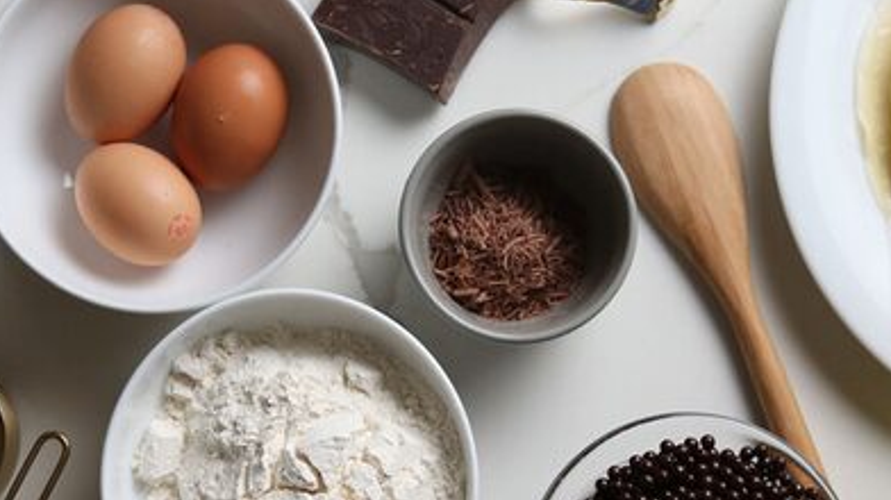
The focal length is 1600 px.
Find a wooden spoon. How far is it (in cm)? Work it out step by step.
Position in the image: (703, 214)
Edge pixels: (644, 69), (817, 469)
Size in pixels = √((817 - 644)² + (469 - 69)²) = 436 px
Real size ≈ 19.1 cm
Distance = focal length · real size / size in pixels = 1600 · 19.1 / 436 = 70.1 cm
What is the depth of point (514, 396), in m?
0.72
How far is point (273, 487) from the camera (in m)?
0.64
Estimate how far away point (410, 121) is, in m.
0.72
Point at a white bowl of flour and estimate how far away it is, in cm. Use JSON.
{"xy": [289, 480], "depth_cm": 63.5}
